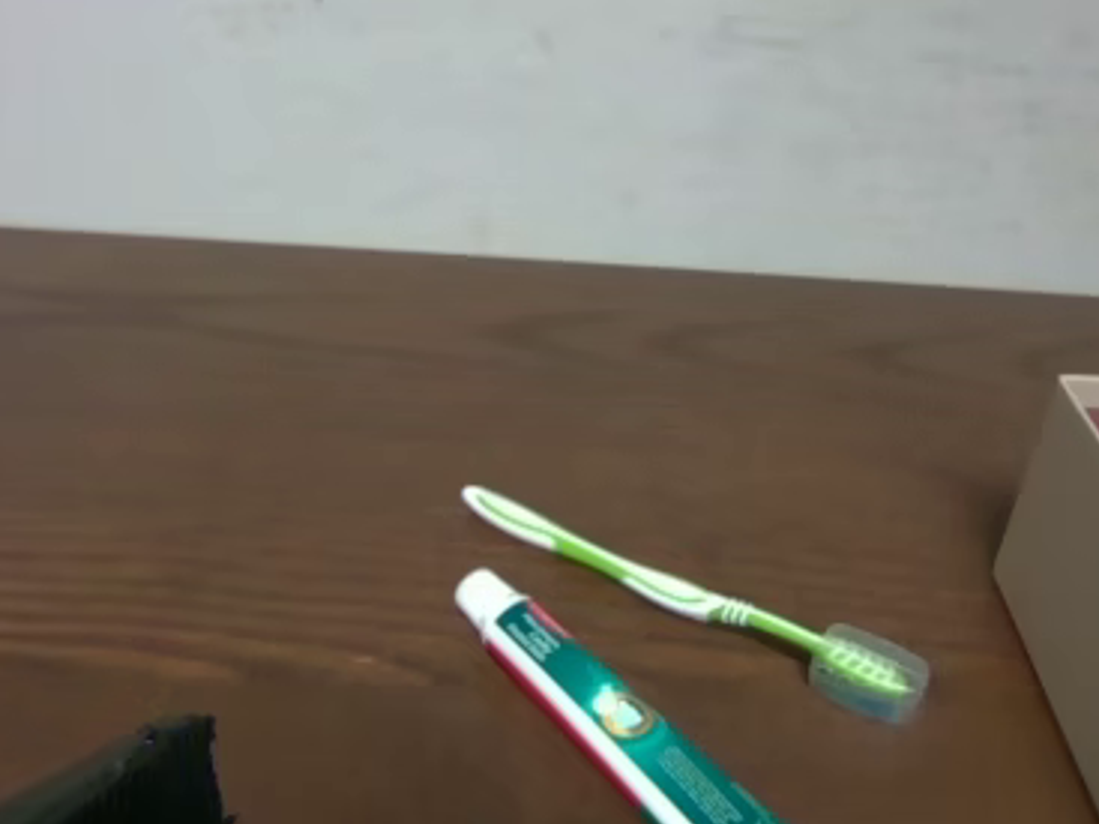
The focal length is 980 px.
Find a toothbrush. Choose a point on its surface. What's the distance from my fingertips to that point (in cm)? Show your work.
Where the fingertips would meet: pixel (653, 755), depth ~ 9.5 cm
Toothbrush: pixel (881, 675), depth ~ 31.6 cm
Forward = object depth - fingertip depth = 31.6 - 9.5 = 22.1 cm
Right of the fingertips ~ 7.2 cm
Down from the fingertips ~ 5.2 cm
Straight-line distance = sqrt(forward**2 + right**2 + down**2) = sqrt(22.1**2 + 7.2**2 + 5.2**2) = 23.8 cm
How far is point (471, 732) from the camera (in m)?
0.30
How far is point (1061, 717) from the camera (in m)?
0.32
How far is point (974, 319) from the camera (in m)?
0.60
